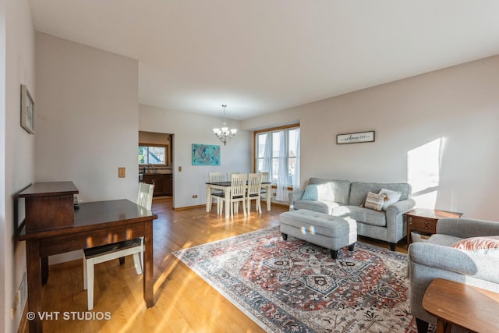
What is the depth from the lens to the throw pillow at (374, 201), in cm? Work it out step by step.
Edge pixels: (365, 198), (384, 203)
True span across the line of sight ~ 29.7 cm
Span in pixels = sqrt((384 - 365)**2 + (203 - 198)**2) = 20 px
Focal length ~ 220 px
Depth = focal length * true span / span in pixels = 220 * 29.7 / 20 = 326.7 cm
